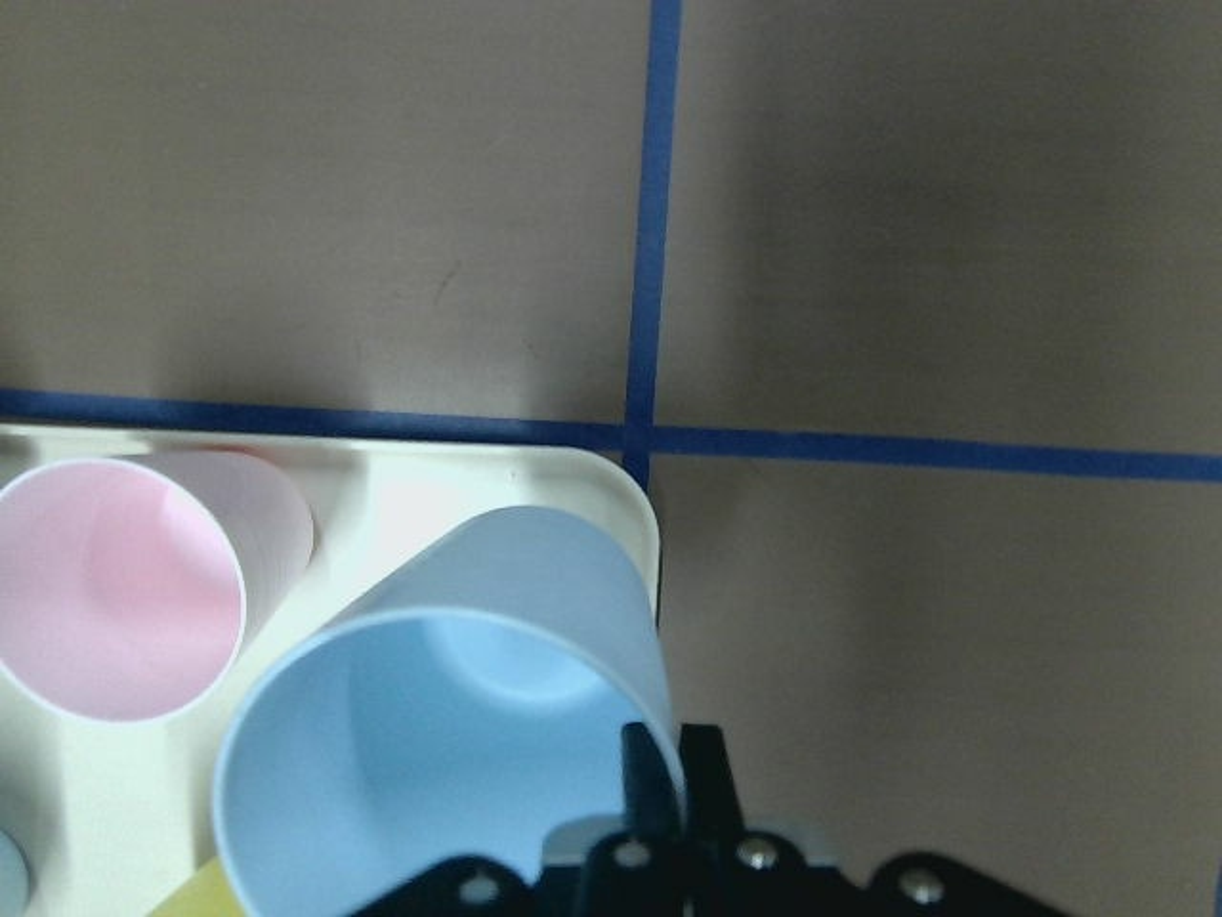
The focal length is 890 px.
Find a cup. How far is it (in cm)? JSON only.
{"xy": [440, 726], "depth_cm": 20.1}
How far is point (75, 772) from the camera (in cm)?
33.4
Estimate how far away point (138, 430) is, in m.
0.312
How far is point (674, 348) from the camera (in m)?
0.308
